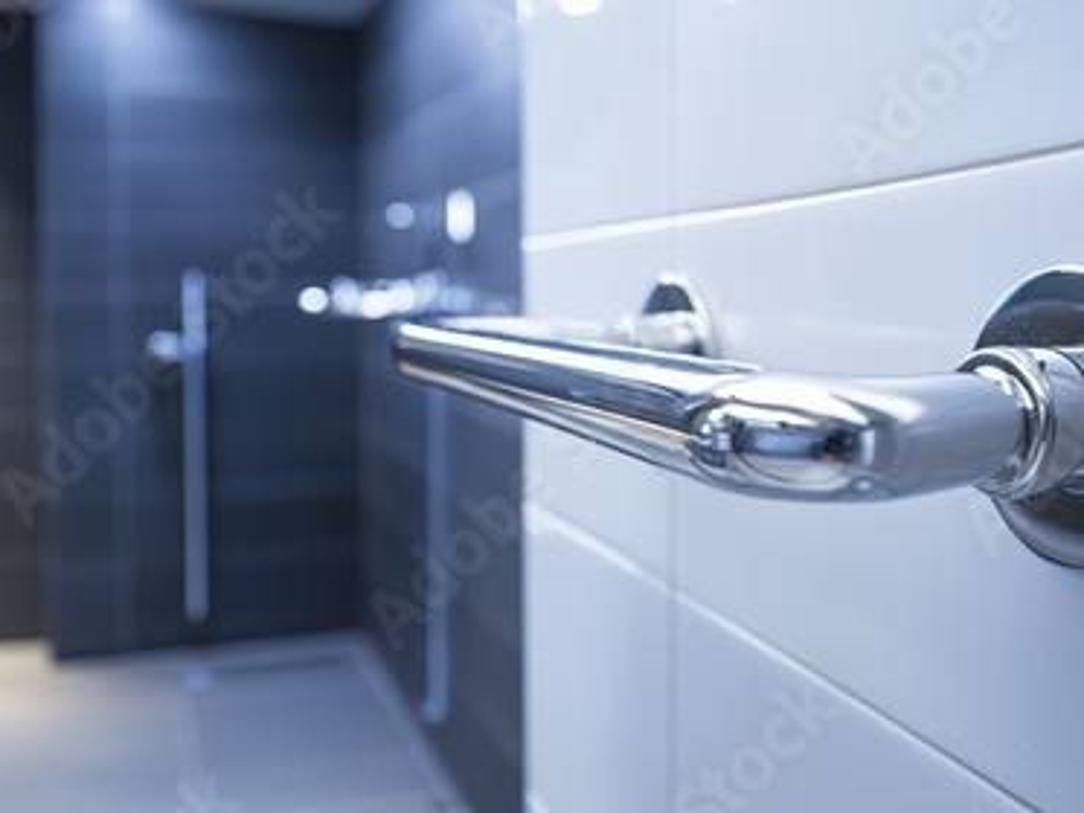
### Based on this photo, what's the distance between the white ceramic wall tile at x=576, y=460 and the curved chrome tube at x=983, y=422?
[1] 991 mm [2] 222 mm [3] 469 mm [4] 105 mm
3

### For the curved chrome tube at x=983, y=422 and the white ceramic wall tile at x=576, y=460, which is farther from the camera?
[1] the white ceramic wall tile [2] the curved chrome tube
1

